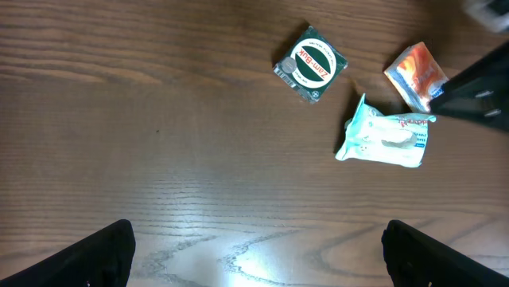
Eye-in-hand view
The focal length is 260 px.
Horizontally, the dark green Zam-Buk packet seen at (312, 64) is offset from the gripper to the right.
